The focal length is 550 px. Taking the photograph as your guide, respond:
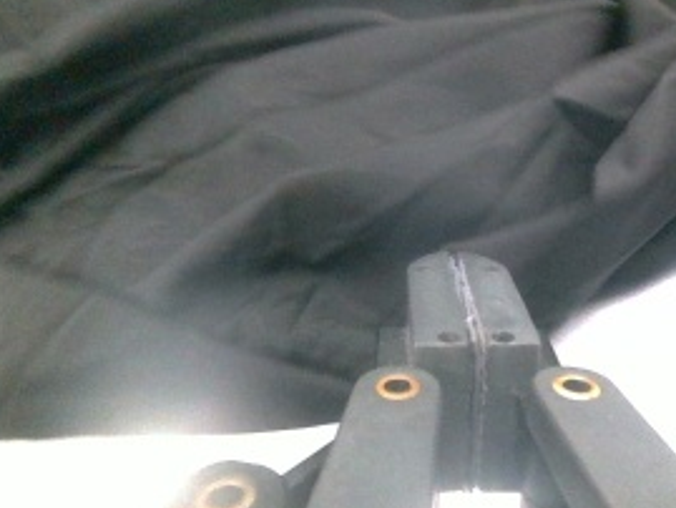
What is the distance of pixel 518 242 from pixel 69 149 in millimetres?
154

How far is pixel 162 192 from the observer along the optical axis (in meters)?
0.180

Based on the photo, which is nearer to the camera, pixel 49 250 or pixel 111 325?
pixel 111 325

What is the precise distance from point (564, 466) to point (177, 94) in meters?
0.174

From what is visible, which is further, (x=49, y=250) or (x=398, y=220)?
(x=49, y=250)

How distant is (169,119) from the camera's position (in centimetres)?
19.0

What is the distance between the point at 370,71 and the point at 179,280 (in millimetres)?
85

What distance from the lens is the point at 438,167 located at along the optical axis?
138mm

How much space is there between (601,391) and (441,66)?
0.413 ft

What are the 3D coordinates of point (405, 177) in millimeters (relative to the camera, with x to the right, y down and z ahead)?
(18, -19, 138)

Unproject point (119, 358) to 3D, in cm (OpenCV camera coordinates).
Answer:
(-5.3, 2.6, 14.1)

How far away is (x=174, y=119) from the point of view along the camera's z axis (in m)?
0.189

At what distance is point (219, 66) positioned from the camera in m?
0.191

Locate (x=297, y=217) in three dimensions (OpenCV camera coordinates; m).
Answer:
(-0.010, -0.010, 0.146)

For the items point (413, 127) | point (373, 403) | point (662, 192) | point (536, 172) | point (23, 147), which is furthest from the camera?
point (23, 147)

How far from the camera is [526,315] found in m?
0.080

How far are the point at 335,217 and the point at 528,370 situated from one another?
0.078 meters

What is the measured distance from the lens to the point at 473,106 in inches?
6.36

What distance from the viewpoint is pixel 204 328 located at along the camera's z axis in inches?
5.62

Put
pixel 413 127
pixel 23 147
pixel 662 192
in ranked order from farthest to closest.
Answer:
pixel 23 147 → pixel 413 127 → pixel 662 192

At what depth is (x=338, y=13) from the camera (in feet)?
0.608

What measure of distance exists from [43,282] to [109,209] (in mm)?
29
